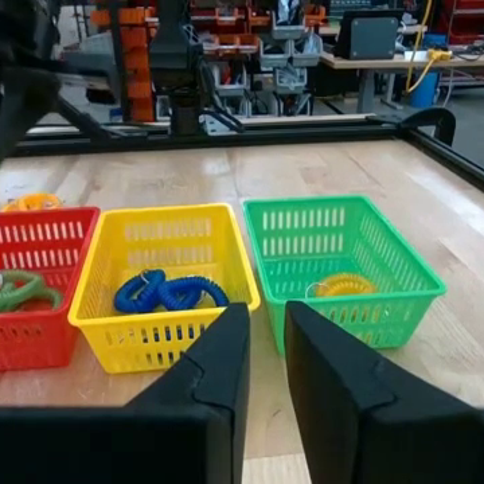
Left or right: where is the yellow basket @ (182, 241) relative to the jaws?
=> Left
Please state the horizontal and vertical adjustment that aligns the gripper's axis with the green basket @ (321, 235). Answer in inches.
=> Right by 3.0 inches; down by 2.9 inches
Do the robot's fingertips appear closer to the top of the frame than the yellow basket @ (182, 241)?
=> No
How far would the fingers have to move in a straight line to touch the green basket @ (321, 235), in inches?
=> 11.5 inches
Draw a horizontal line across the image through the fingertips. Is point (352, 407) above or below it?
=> Below
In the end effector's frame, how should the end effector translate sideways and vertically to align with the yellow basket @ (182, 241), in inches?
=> Left by 1.8 inches; down by 2.9 inches
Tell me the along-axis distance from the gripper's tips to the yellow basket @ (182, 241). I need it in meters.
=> 0.262 meters
